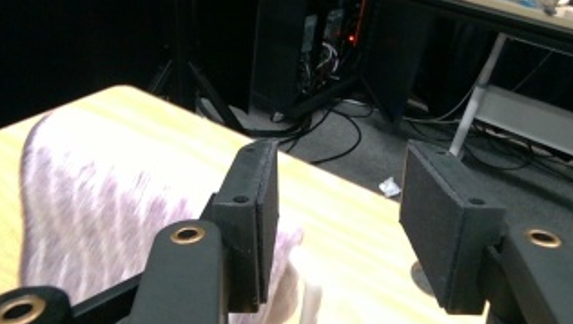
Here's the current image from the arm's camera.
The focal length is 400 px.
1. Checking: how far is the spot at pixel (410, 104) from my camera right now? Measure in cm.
205 centimeters
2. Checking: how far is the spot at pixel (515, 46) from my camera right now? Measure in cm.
154 centimeters
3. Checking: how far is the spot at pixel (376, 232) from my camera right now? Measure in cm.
43 centimeters
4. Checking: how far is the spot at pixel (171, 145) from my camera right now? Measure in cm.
53 centimeters
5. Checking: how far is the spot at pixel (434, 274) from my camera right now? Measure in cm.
8 centimeters
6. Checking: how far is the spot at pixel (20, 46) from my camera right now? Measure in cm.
112 centimeters
